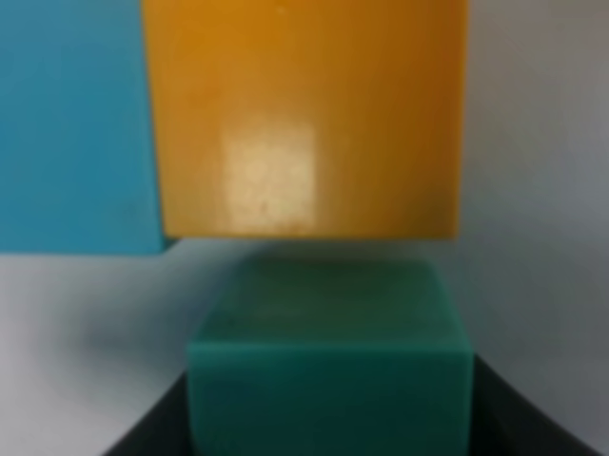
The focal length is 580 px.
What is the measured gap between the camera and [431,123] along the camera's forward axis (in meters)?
0.081

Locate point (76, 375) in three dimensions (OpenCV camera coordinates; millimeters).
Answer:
(-53, 34, 136)

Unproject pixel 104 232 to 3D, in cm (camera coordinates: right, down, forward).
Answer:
(-3.0, 0.1, 8.7)

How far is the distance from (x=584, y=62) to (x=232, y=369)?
8.2 cm

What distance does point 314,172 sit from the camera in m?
0.083

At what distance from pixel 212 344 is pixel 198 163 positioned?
2.7 centimetres

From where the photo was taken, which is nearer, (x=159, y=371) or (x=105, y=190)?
(x=105, y=190)

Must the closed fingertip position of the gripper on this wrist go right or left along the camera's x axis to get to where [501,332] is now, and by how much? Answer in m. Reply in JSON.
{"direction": "right", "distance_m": 0.037}

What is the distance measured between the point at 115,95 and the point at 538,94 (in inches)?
2.91

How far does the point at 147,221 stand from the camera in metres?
0.086

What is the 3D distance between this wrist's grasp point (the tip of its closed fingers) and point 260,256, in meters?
0.027

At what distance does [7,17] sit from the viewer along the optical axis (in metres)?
0.083

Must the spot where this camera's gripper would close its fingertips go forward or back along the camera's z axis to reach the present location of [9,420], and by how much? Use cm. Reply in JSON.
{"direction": "forward", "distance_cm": 2.0}

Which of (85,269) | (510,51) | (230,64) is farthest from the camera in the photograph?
(85,269)

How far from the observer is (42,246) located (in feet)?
0.288

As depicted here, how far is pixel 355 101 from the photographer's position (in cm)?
8.1

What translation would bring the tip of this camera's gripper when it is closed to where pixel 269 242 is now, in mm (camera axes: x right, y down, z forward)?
(-10, -27, 2)

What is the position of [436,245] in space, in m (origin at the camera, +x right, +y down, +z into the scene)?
(0.026, 0.003, 0.117)

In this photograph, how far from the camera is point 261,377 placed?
0.088 meters

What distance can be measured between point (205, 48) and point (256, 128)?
0.042 ft

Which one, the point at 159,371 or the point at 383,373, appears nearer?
the point at 383,373

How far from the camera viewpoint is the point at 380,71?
0.262 ft

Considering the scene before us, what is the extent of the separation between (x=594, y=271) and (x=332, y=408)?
60 mm

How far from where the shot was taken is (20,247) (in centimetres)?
8.8

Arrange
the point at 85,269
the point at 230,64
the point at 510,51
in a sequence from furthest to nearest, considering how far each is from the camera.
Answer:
the point at 85,269 > the point at 510,51 > the point at 230,64

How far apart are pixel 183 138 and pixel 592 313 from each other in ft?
0.279

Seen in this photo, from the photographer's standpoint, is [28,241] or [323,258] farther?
[323,258]
